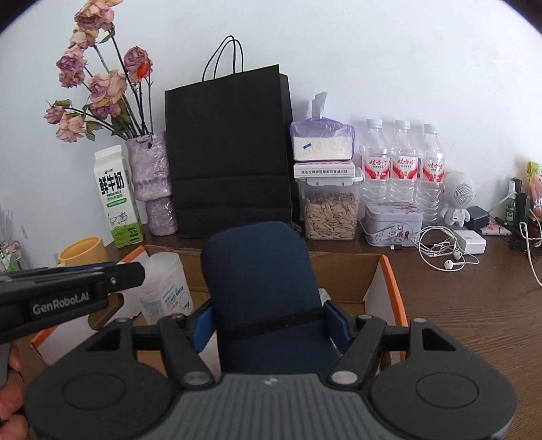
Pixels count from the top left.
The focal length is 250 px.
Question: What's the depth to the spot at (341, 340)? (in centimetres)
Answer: 10.0

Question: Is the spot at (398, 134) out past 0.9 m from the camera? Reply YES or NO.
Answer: NO

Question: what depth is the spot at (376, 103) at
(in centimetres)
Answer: 43.3

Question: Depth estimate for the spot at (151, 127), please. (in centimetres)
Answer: 47.2

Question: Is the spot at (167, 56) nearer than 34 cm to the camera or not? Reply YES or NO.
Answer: NO

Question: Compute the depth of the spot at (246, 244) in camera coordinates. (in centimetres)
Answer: 14.3

